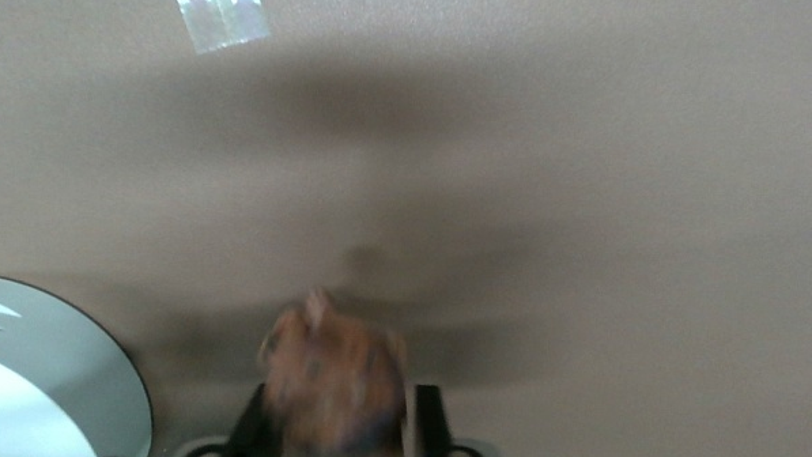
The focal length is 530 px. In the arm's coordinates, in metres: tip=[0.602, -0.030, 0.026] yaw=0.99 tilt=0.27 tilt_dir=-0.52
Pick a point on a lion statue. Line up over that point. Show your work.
Lion statue: at (333, 380)
Spot straight below the gripper: (347, 414)
Error right in the image ~ -0.001 m
Error up in the image ~ 0.034 m
Image right, in the arm's axes = (cos(yaw), sin(yaw)) = (cos(0.99), sin(0.99)) = (0.549, 0.836)
Image up, in the arm's axes = (-sin(yaw), cos(yaw)) = (-0.836, 0.549)
Move = error right * image right + error up * image up = -0.001 * (0.549, 0.836) + 0.034 * (-0.836, 0.549) = (-0.029, 0.018) m
New position = tip + move = (0.602, -0.030) + (-0.029, 0.018) = (0.573, -0.012) m
Length of the move = sqrt((-0.029)**2 + 0.018**2) = 0.034 m
Lined up before moving (within 0.02 m)? 0.034 >= 0.02, so no
